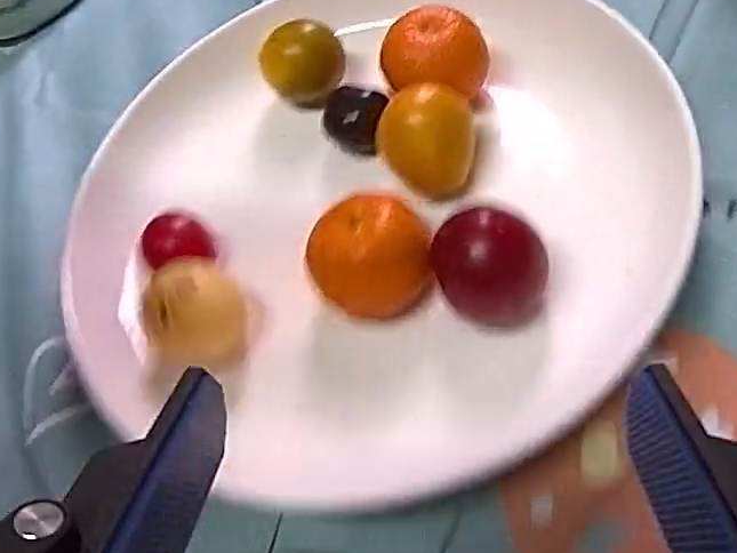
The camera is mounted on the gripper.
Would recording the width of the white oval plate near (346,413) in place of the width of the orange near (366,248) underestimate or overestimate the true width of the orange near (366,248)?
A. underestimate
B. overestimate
B.
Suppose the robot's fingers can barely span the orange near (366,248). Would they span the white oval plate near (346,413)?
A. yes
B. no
B.
